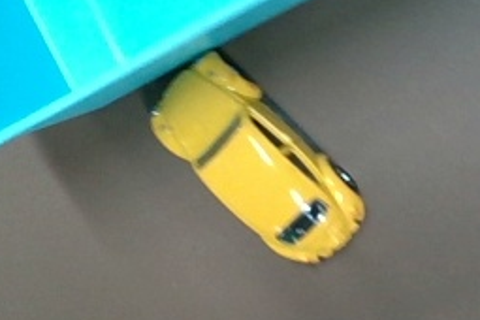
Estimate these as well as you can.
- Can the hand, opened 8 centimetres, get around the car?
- Yep.
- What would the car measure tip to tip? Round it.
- 11 centimetres.
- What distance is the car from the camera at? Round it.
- 31 centimetres.
